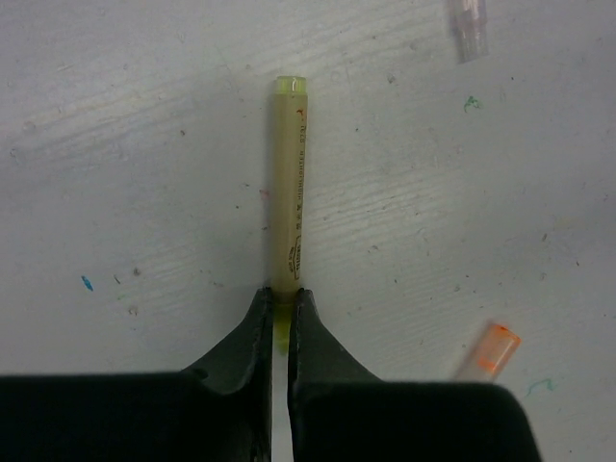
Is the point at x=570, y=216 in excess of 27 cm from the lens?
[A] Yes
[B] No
[B]
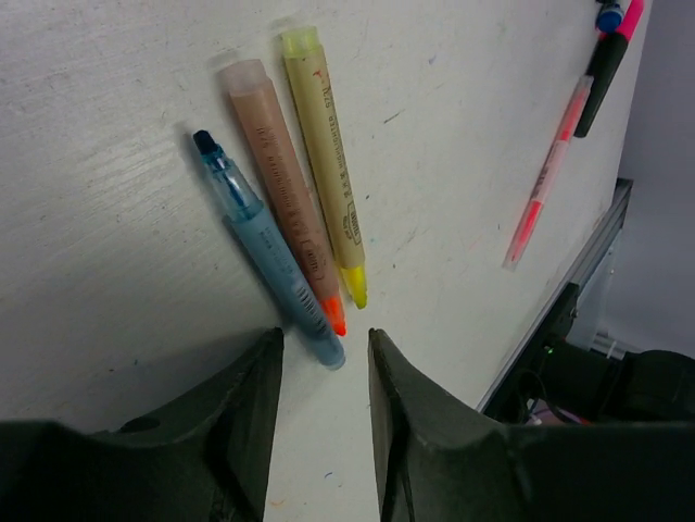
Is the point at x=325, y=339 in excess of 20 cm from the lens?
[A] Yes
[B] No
[B]
